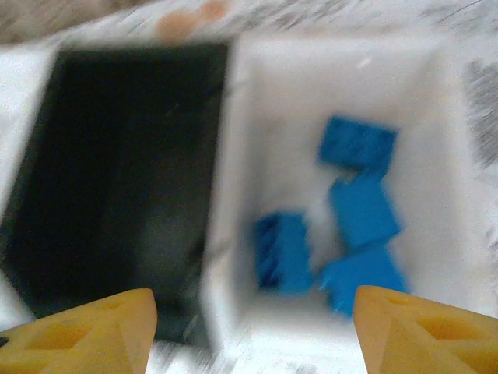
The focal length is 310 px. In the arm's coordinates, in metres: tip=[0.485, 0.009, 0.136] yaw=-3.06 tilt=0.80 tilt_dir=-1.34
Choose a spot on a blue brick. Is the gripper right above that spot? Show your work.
Blue brick: pixel (353, 143)
Spot straight below the gripper: (281, 299)
Gap right in the picture ≈ 0.055 m
Gap up in the picture ≈ 0.097 m
Picture right, in the arm's axes = (cos(yaw), sin(yaw)) = (cos(-3.06), sin(-3.06)) = (-0.997, -0.082)
Picture up, in the arm's axes = (-sin(yaw), cos(yaw)) = (0.082, -0.997)
Move = gap right × picture right + gap up × picture up = 0.055 × (-0.997, -0.082) + 0.097 × (0.082, -0.997) = (-0.047, -0.101) m
New position = tip + move = (0.485, 0.009) + (-0.047, -0.101) = (0.438, -0.092) m
Length of the move = √((-0.047)² + (-0.101)²) = 0.111 m
Lined up (within 0.02 m)? 0.111 ≥ 0.02, so no
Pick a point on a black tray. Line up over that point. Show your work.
Black tray: pixel (106, 217)
Spot straight below the gripper: (281, 299)
Gap right in the picture ≈ -0.132 m
Gap up in the picture ≈ 0.062 m
Picture right, in the arm's axes = (cos(yaw), sin(yaw)) = (cos(-3.06), sin(-3.06)) = (-0.997, -0.082)
Picture up, in the arm's axes = (-sin(yaw), cos(yaw)) = (0.082, -0.997)
Move = gap right × picture right + gap up × picture up = -0.132 × (-0.997, -0.082) + 0.062 × (0.082, -0.997) = (0.137, -0.051) m
New position = tip + move = (0.485, 0.009) + (0.137, -0.051) = (0.622, -0.042) m
Length of the move = √(0.137² + (-0.051)²) = 0.146 m
Lined up before the move (within 0.02 m)? 0.146 ≥ 0.02, so no
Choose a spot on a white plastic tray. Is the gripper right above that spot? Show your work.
White plastic tray: pixel (289, 81)
Spot straight below the gripper: (281, 299)
Gap right in the picture ≈ 0.017 m
Gap up in the picture ≈ 0.129 m
Picture right, in the arm's axes = (cos(yaw), sin(yaw)) = (cos(-3.06), sin(-3.06)) = (-0.997, -0.082)
Picture up, in the arm's axes = (-sin(yaw), cos(yaw)) = (0.082, -0.997)
Move = gap right × picture right + gap up × picture up = 0.017 × (-0.997, -0.082) + 0.129 × (0.082, -0.997) = (-0.006, -0.130) m
New position = tip + move = (0.485, 0.009) + (-0.006, -0.130) = (0.479, -0.121) m
Length of the move = √((-0.006)² + (-0.130)²) = 0.130 m
Lined up (within 0.02 m)? 0.130 ≥ 0.02, so no
